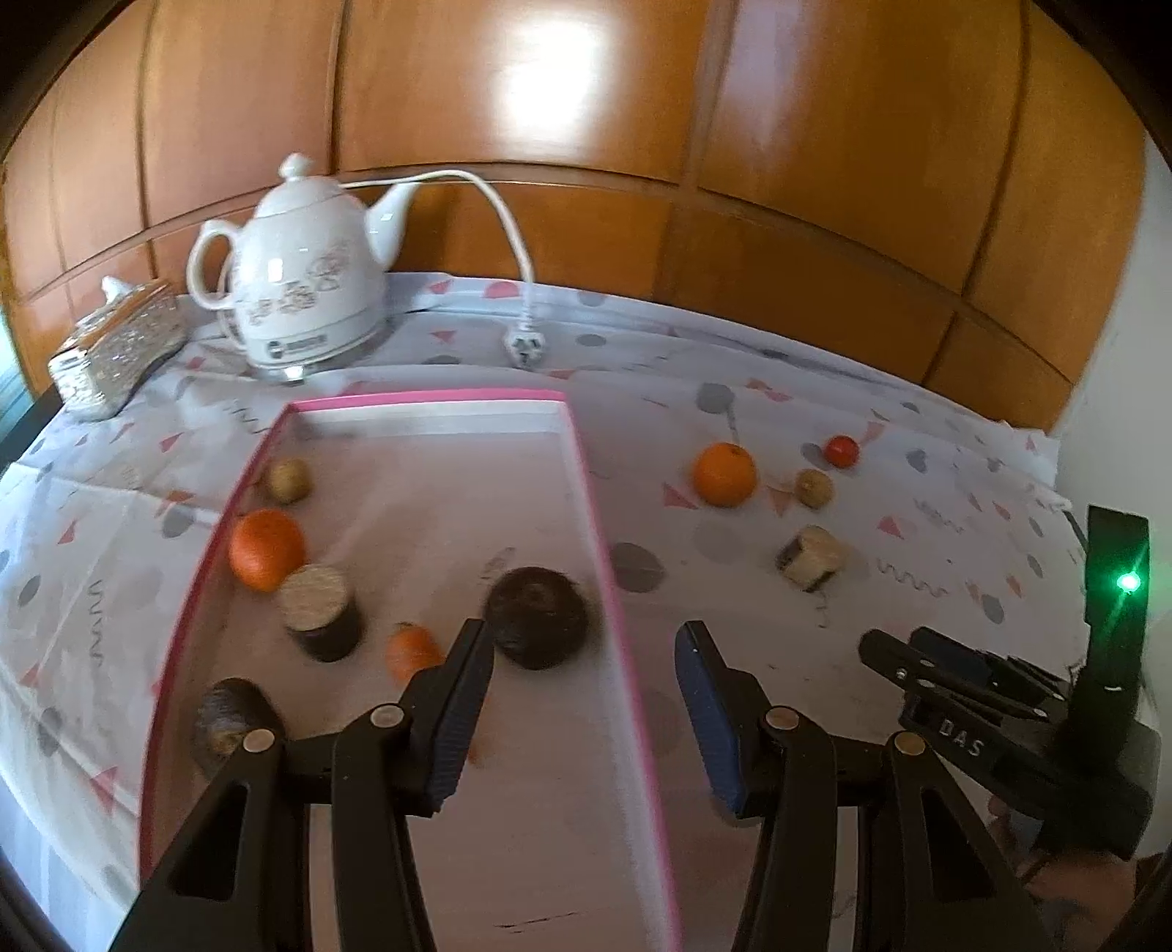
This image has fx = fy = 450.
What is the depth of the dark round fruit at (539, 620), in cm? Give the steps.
True span ≈ 4.3 cm
Endpoints: (515, 569), (560, 664)
Apparent span = √((560 − 515)² + (664 − 569)²) = 105 px
Distance = focal length × true span ÷ apparent span = 450 × 4.3 ÷ 105 = 18.4 cm
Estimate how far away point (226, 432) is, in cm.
25.6
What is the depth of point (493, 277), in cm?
42.9
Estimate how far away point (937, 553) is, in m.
0.28
